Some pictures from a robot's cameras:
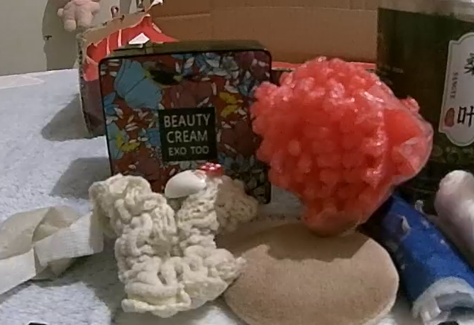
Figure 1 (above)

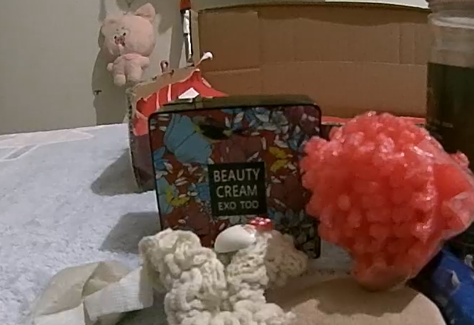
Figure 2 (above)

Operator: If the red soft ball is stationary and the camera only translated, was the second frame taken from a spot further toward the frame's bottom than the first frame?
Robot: no
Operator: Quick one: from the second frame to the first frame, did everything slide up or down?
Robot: up
